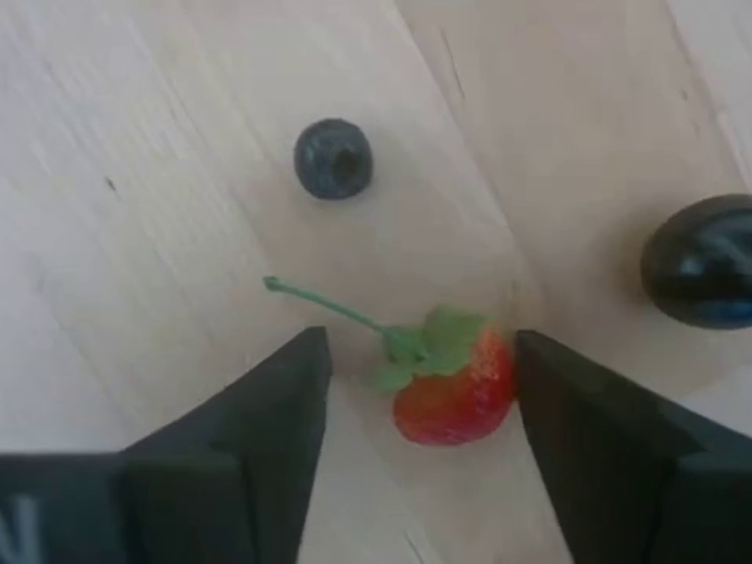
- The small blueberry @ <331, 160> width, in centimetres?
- 1.5 centimetres.
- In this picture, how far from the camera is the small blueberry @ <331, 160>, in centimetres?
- 9.7 centimetres.
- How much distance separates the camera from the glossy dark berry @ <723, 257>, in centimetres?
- 8.7 centimetres.
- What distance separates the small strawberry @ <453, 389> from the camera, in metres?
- 0.096 metres.
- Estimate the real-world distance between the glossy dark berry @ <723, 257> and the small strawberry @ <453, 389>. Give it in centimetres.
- 5.2 centimetres.
